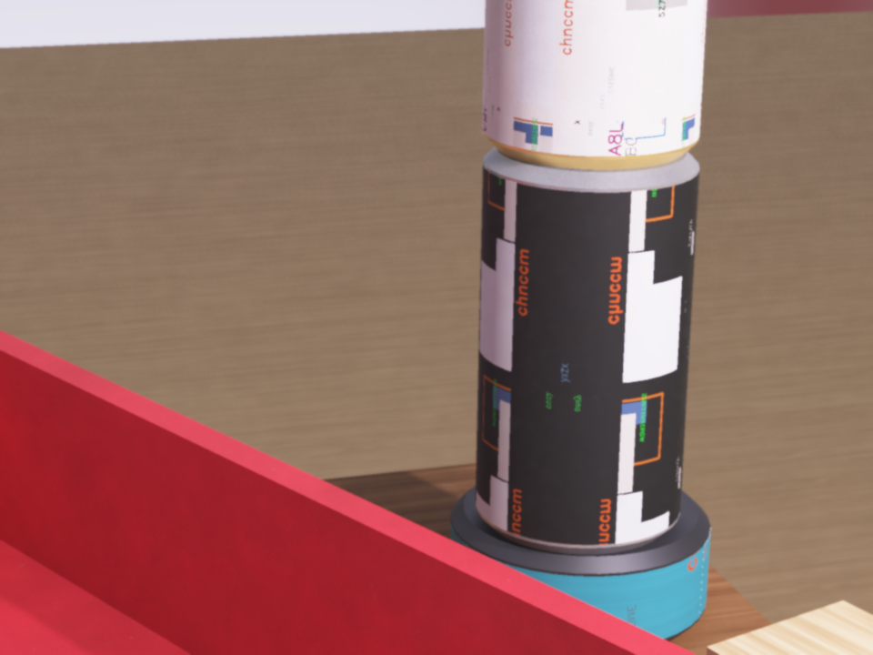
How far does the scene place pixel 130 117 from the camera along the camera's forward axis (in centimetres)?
422.6

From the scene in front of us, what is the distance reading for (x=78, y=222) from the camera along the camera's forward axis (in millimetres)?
3469

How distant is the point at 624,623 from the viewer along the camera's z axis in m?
0.513

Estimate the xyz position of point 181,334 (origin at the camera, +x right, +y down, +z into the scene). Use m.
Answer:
(-0.357, 0.010, 2.921)

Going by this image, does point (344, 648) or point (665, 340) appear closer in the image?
point (344, 648)

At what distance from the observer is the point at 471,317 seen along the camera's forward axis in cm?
301.1

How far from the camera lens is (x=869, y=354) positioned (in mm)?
2884

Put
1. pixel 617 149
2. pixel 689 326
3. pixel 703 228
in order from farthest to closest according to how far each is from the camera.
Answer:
pixel 703 228 > pixel 689 326 > pixel 617 149

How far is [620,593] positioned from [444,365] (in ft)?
7.108

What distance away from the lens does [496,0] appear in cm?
61.3

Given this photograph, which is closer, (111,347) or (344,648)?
(344,648)

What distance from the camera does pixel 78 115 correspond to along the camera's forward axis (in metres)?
4.235

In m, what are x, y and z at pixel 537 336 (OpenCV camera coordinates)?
(0.030, 0.003, 0.625)

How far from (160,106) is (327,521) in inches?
150.42

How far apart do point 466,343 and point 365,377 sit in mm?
199

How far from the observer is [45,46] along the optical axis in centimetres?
493.8

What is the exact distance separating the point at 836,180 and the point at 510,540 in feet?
10.686

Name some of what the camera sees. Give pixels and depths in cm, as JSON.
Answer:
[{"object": "can", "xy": [584, 351], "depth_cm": 62.3}]
